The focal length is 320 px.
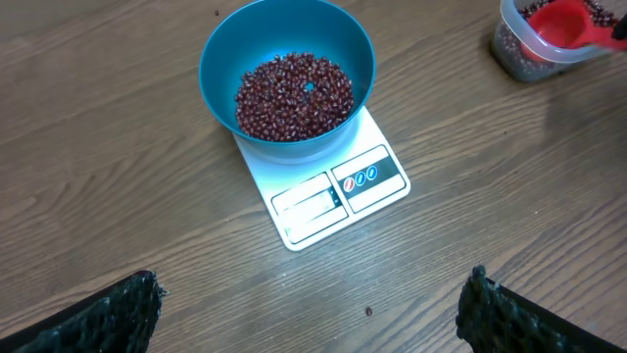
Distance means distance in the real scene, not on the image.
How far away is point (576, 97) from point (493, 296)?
1.464ft

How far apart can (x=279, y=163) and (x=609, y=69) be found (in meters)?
0.446

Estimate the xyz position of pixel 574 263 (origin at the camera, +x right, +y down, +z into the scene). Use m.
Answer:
(0.277, 0.091, 0.335)

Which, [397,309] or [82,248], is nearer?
[397,309]

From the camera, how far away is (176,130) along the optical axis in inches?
15.62

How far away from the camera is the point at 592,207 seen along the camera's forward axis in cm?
35.4

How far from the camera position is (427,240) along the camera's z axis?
34.7cm

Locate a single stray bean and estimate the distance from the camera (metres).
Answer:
(369,313), 0.324 metres

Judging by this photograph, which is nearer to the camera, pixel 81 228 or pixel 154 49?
pixel 81 228

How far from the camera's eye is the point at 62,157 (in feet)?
1.274

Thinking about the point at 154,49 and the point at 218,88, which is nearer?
the point at 218,88

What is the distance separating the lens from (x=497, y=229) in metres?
0.348

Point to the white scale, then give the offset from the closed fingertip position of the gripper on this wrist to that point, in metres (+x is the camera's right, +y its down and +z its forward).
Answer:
(337, 200), offset (0.025, -0.009, 0.250)

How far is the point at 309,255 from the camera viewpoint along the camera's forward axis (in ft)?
1.129

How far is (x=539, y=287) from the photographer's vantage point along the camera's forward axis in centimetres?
32.8

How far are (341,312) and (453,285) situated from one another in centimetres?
12.0

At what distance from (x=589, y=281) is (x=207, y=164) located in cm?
43.7

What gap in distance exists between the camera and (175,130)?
0.397 meters

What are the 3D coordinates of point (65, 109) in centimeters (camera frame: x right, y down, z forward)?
(-32.6, -8.9, 41.1)

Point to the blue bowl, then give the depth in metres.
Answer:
(220, 59), 0.328 metres
